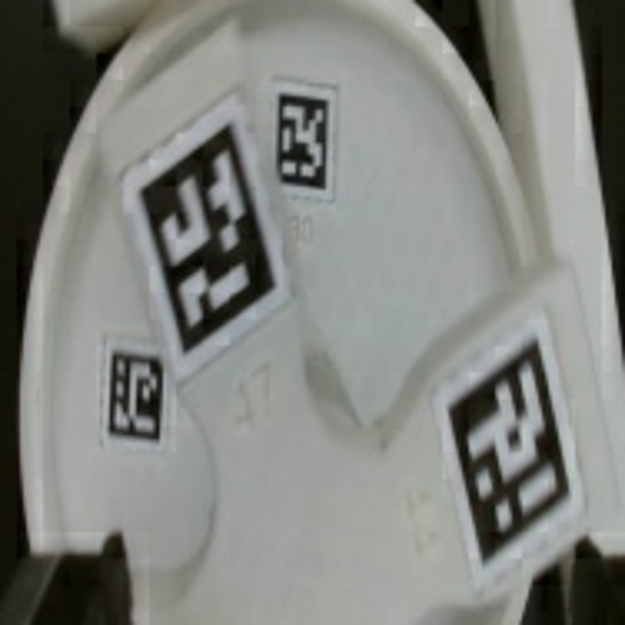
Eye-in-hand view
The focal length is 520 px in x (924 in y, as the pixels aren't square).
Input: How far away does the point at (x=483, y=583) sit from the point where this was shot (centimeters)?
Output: Around 10.7 centimeters.
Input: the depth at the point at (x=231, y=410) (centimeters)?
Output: The camera is 10.4 centimeters from the point at (x=231, y=410).
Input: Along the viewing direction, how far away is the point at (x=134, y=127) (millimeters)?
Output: 100 millimeters from the camera.
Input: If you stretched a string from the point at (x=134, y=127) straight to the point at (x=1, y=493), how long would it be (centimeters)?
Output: Around 15.9 centimeters.
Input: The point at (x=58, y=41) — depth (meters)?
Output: 0.208 meters.
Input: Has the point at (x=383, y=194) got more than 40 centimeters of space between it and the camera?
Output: No
